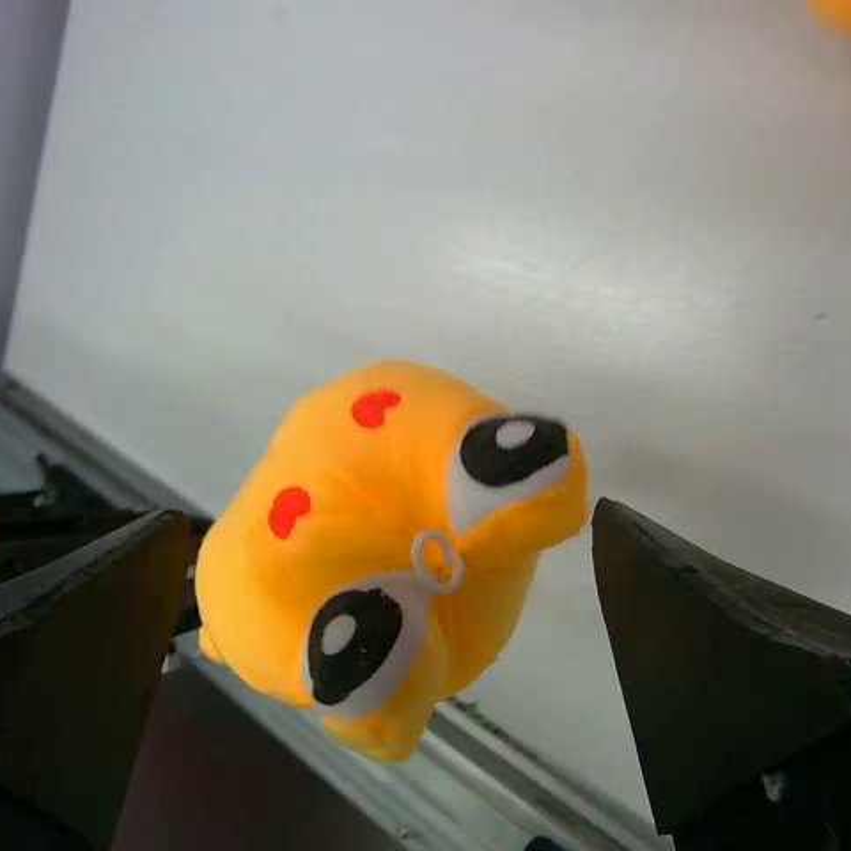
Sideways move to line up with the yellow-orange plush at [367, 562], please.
left by 0.6cm
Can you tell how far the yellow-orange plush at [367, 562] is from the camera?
16.8cm
